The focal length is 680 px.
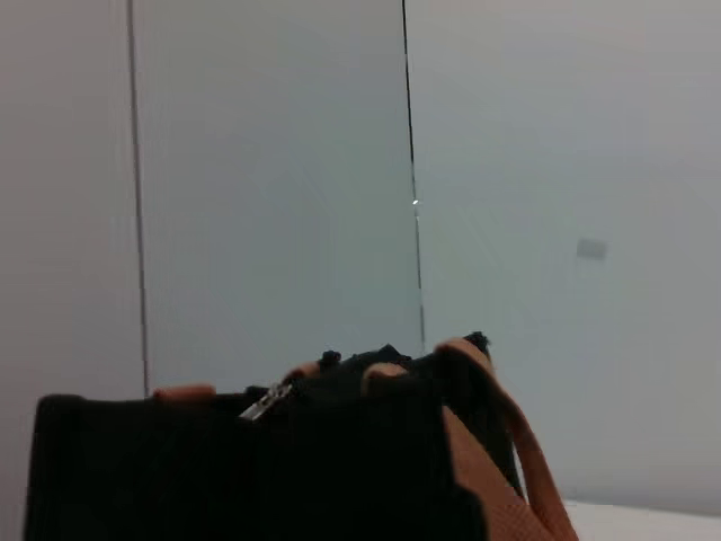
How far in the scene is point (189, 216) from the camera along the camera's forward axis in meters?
0.58

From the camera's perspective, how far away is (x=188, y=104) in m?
0.56

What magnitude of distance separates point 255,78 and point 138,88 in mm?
123

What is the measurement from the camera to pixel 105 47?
51.7cm

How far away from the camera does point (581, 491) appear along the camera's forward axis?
724 millimetres

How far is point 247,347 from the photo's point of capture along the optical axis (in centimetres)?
62.8

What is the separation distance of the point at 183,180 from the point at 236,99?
0.297 feet

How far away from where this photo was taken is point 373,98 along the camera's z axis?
765 mm

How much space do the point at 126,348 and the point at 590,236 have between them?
467mm

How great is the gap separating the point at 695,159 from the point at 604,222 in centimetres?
10.1

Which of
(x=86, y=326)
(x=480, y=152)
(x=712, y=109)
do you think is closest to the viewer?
(x=86, y=326)

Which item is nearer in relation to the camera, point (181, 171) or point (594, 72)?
point (181, 171)

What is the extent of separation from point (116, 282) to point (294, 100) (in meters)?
0.26

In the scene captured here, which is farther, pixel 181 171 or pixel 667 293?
pixel 667 293

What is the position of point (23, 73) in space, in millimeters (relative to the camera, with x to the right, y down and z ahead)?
(-225, -137, 473)

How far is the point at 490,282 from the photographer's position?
76.5cm

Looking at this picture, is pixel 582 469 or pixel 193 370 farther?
pixel 582 469

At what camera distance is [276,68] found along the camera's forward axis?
2.125 ft

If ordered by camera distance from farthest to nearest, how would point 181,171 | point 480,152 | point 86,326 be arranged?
point 480,152
point 181,171
point 86,326

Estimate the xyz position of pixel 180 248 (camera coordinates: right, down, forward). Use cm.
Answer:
(-14.4, -2.1, 57.3)

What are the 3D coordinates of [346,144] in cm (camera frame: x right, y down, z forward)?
(-0.7, -13.7, 73.2)

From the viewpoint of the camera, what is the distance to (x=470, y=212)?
77.3 centimetres

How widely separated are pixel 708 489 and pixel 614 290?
0.685 ft
